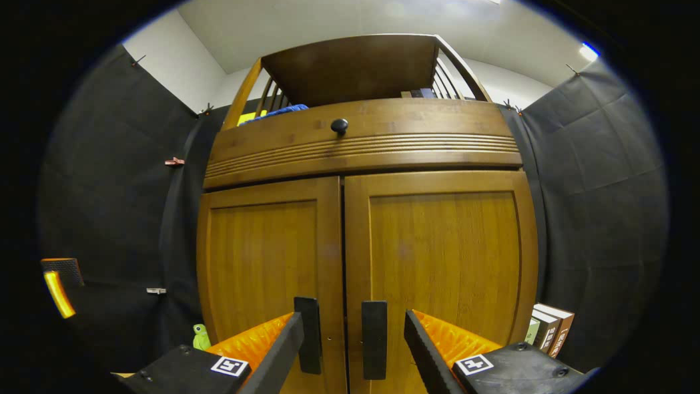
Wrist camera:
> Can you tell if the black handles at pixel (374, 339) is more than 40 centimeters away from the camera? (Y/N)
N
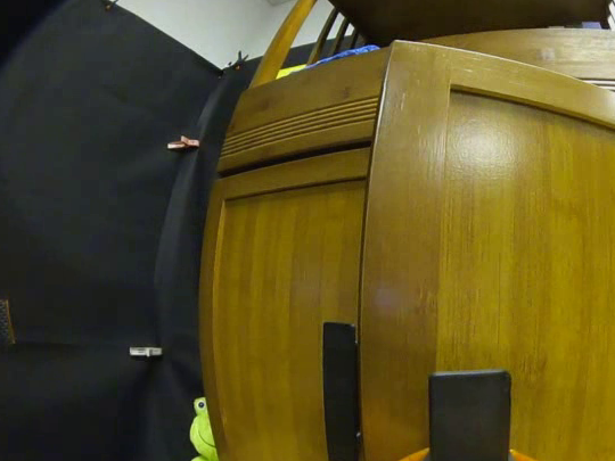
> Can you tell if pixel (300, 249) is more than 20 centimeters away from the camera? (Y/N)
Y
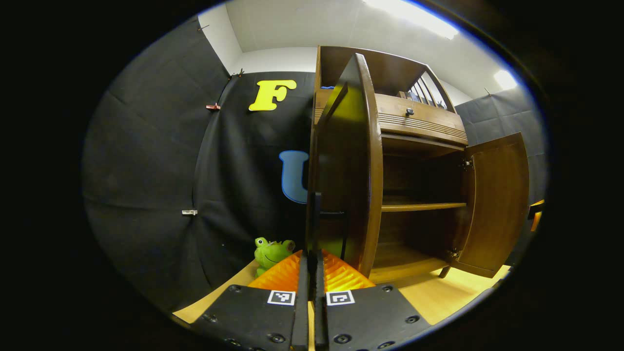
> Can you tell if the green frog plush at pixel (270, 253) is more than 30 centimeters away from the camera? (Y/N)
Y
